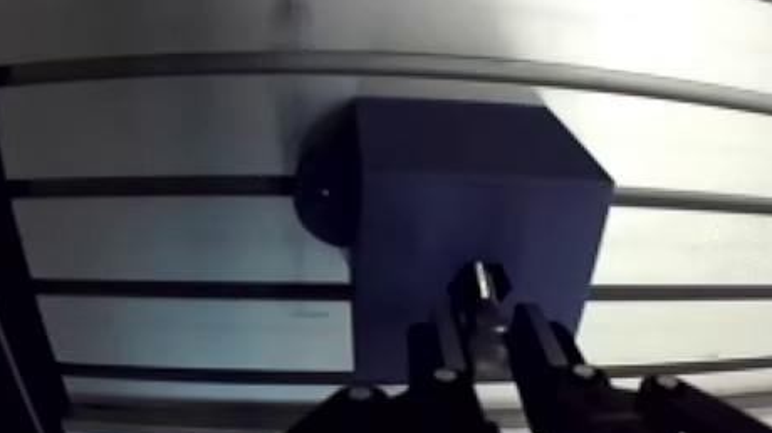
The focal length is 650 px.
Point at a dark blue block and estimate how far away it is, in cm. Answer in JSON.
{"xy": [487, 185], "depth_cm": 18.0}
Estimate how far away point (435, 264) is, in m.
0.192
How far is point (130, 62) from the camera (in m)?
0.229
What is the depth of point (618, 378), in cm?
32.2
